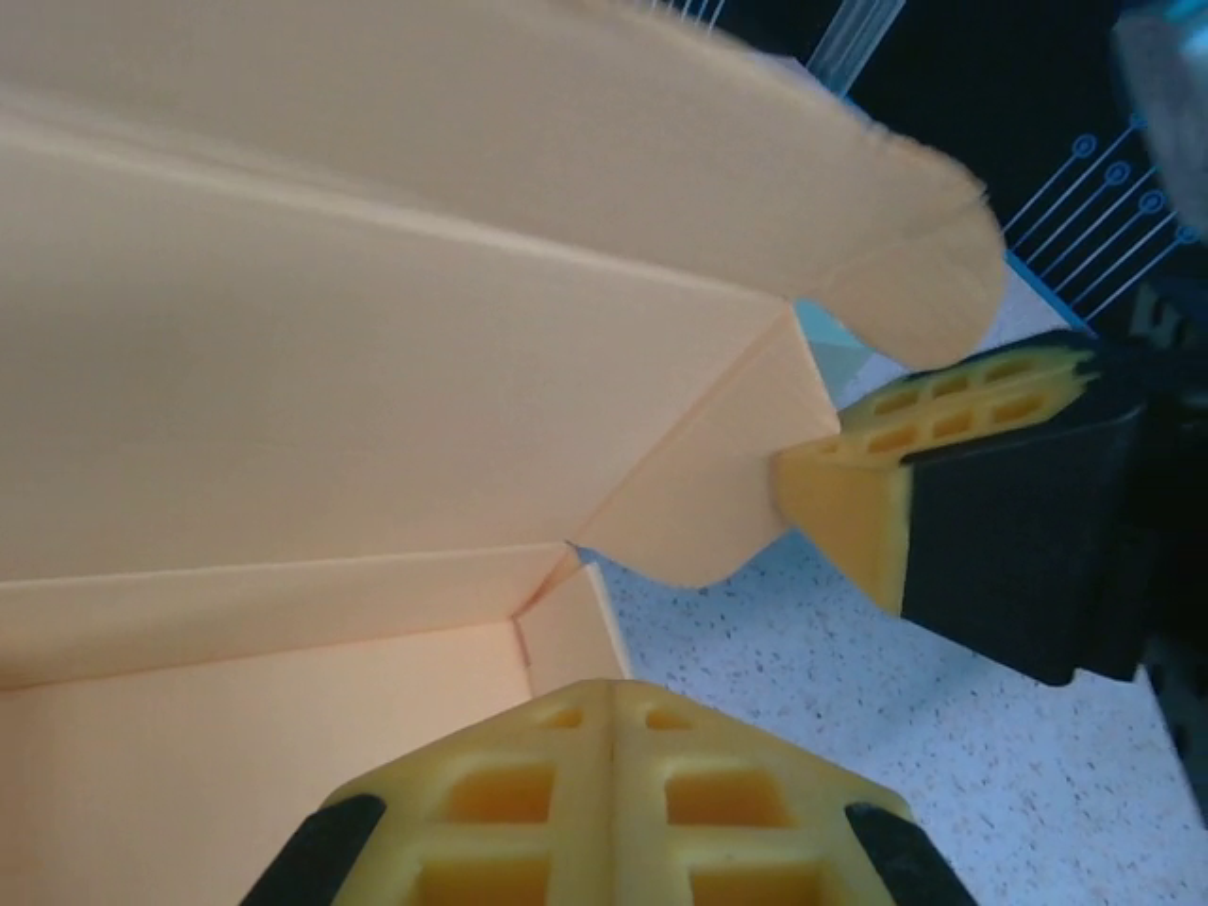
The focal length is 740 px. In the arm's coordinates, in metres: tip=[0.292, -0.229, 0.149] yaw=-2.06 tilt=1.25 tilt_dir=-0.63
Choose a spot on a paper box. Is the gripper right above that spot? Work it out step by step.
Paper box: pixel (397, 297)
Spot straight below the gripper: below the picture
Offset right in the picture ≈ -0.040 m
Offset up in the picture ≈ 0.057 m
Picture right, in the arm's axes = (cos(yaw), sin(yaw)) = (cos(-2.06), sin(-2.06)) = (-0.470, -0.883)
Picture up, in the arm's axes = (-sin(yaw), cos(yaw)) = (0.883, -0.470)
Move = offset right * picture right + offset up * picture up = -0.040 * (-0.470, -0.883) + 0.057 * (0.883, -0.470) = (0.069, 0.009) m
New position = tip + move = (0.292, -0.229) + (0.069, 0.009) = (0.361, -0.220) m
Length of the move = sqrt(0.069^2 + 0.009^2) = 0.070 m
Lined up (within 0.02 m)? 0.070 >= 0.02, so no
